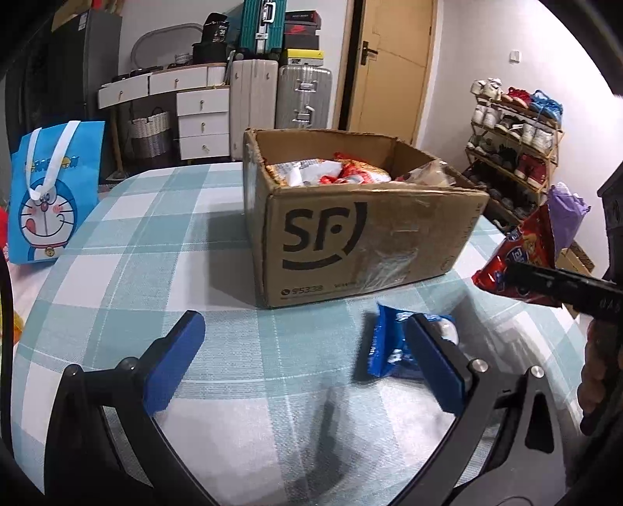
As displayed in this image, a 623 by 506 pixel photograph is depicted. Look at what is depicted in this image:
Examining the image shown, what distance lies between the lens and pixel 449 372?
0.217 ft

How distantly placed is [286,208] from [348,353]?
0.501 ft

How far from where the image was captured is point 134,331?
0.201 m

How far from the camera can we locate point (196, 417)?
0.486ft

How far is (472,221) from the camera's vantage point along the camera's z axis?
23.6cm

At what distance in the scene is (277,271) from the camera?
0.691 feet

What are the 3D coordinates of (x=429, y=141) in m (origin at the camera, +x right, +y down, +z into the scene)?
(1.921, -1.605, 3.062)

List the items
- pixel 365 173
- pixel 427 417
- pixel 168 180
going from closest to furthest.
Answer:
pixel 427 417, pixel 365 173, pixel 168 180

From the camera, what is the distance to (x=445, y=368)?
0.229 ft

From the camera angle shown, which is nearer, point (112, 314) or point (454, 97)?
point (112, 314)

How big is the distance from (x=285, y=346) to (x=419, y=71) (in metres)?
3.827

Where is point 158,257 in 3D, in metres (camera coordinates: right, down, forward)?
(-0.207, 0.017, 0.293)

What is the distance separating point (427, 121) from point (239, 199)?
378.0cm

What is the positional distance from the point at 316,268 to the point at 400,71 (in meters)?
3.514

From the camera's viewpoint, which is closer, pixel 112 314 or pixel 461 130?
pixel 112 314

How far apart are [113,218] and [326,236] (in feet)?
1.390

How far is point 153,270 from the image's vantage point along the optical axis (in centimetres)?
27.3

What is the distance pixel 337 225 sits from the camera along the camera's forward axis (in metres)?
0.191

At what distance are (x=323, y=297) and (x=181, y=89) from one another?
7.639 feet

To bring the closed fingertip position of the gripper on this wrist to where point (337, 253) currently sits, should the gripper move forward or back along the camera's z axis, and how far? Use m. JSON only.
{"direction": "forward", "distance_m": 0.083}

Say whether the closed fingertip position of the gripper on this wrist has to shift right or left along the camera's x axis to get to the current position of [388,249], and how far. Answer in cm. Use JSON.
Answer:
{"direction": "right", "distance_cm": 8.3}

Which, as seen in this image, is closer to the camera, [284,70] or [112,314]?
[112,314]

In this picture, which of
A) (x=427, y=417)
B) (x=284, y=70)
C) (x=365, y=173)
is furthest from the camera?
(x=284, y=70)

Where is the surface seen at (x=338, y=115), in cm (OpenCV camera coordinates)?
(44.5, -171.2, 277.7)

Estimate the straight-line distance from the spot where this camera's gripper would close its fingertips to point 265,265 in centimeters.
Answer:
8.4

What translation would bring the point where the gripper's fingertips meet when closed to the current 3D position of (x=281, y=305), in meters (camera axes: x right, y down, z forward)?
(-0.024, 0.029, 0.117)

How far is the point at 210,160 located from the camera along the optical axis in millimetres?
2221
